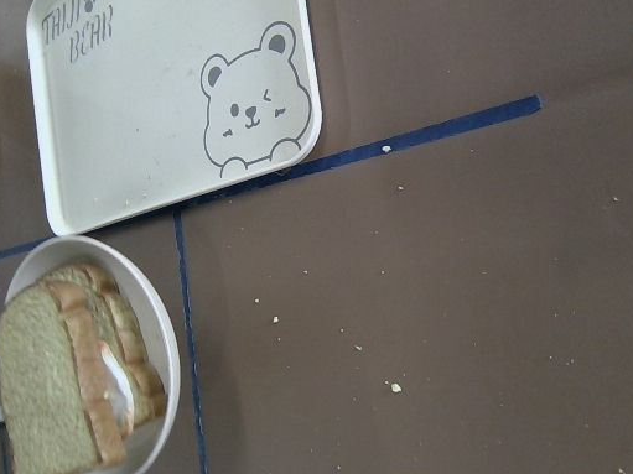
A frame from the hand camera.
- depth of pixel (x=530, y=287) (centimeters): 32.0
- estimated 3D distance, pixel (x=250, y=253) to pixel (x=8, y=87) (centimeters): 45.5
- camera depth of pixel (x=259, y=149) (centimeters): 44.8
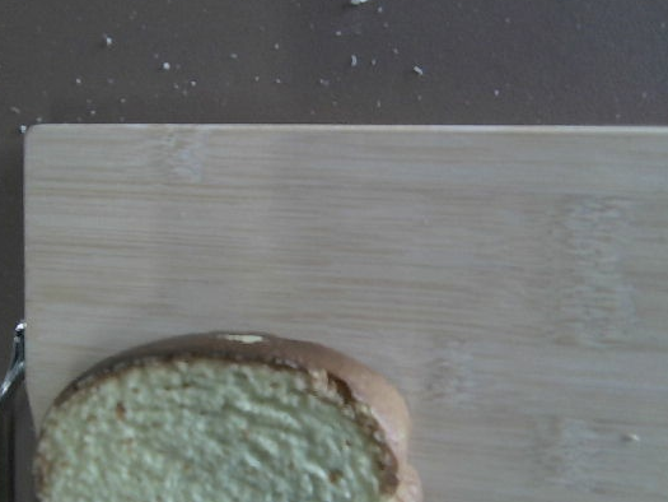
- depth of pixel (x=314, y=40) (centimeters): 17.6
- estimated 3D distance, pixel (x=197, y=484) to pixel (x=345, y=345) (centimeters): 5.3
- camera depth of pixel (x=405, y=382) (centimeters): 16.2
